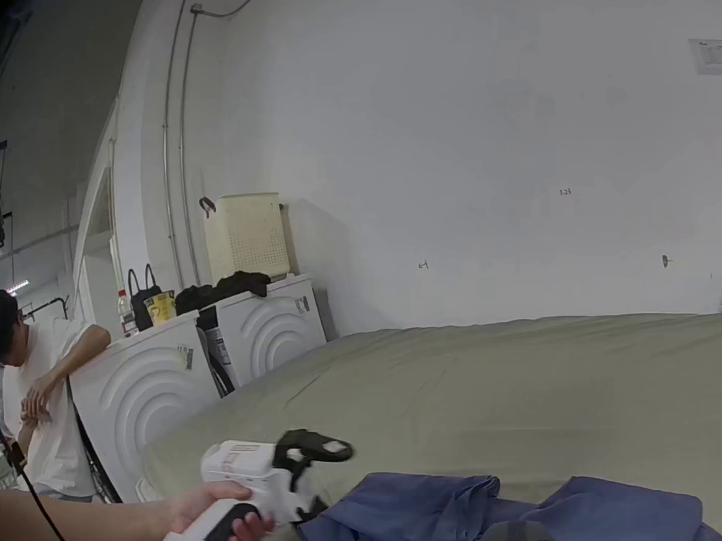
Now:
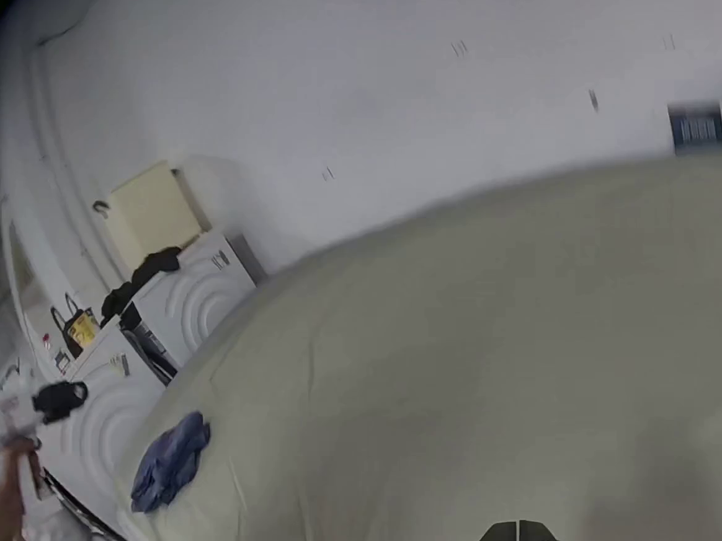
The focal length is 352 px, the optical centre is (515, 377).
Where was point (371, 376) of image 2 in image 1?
[475, 449]
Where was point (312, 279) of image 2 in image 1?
[396, 355]
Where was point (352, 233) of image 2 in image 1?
[429, 324]
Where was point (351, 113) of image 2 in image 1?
[460, 219]
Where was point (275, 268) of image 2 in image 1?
[349, 332]
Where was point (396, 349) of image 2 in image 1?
[497, 434]
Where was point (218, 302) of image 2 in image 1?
[289, 342]
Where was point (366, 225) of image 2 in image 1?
[444, 322]
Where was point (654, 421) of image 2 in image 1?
[704, 510]
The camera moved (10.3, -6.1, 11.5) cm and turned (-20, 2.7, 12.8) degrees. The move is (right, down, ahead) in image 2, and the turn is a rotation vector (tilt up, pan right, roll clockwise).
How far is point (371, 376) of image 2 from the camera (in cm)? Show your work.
In image 1: (475, 449)
Lens distortion: too large to triangulate
Depth by eye ≈ 43.3 cm
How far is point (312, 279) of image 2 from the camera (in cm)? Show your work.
In image 1: (396, 355)
Lens distortion: too large to triangulate
Depth by eye ≈ 89.5 cm
